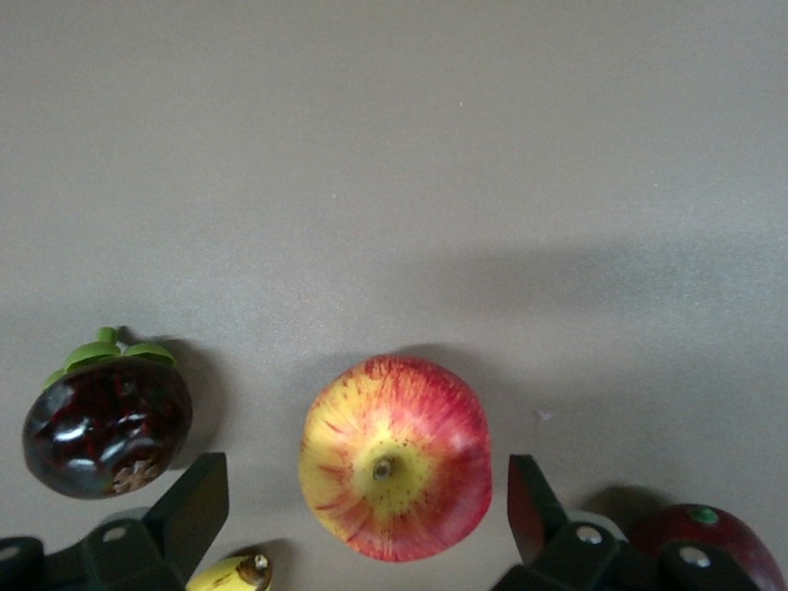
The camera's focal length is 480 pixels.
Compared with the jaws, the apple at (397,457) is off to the right.
